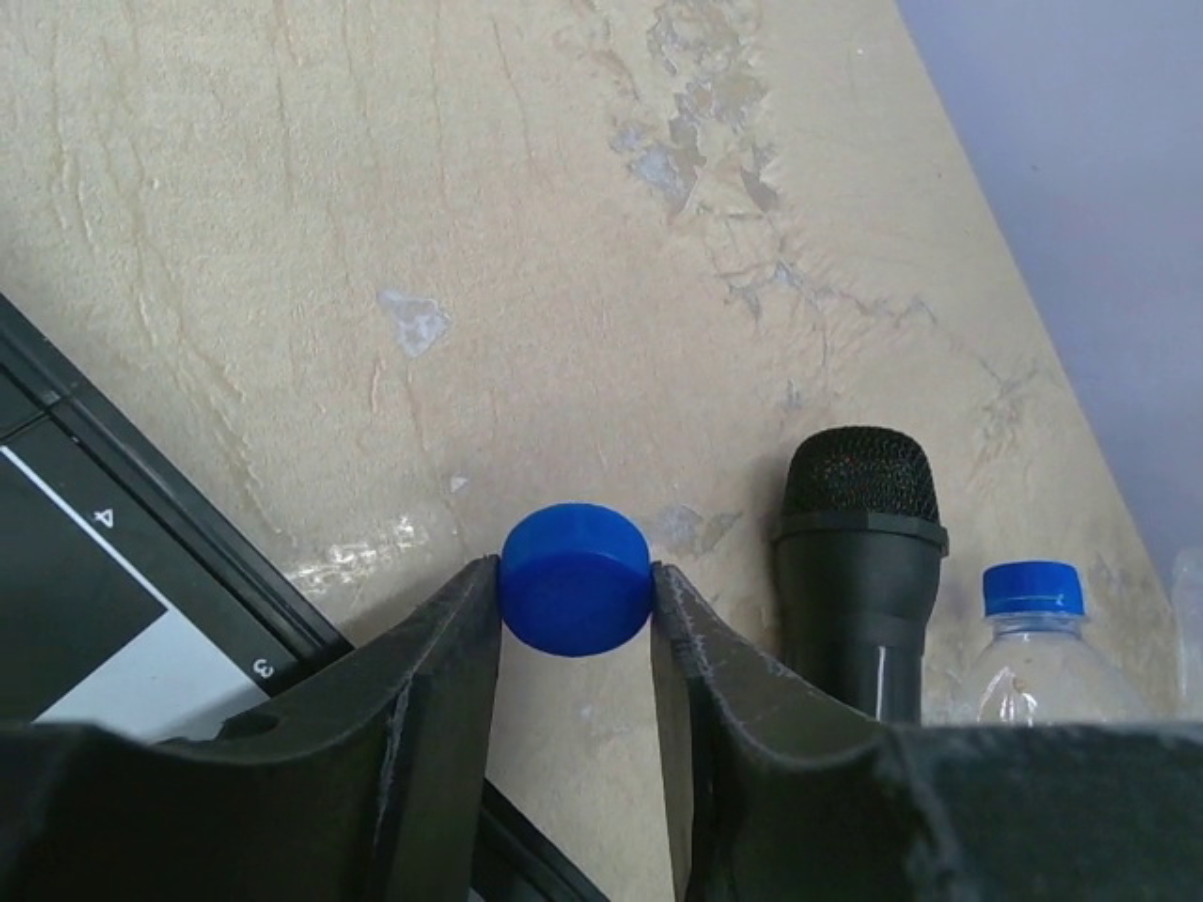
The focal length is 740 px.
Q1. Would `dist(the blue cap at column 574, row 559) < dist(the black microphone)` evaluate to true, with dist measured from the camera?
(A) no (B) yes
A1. (B) yes

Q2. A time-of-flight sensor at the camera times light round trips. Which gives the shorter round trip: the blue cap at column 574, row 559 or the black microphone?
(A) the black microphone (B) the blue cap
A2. (B) the blue cap

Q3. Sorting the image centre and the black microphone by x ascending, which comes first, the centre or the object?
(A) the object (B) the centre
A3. (B) the centre

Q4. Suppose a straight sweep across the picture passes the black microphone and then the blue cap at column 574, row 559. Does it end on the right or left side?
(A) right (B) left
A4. (B) left

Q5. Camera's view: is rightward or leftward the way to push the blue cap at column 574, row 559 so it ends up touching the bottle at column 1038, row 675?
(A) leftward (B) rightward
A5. (B) rightward

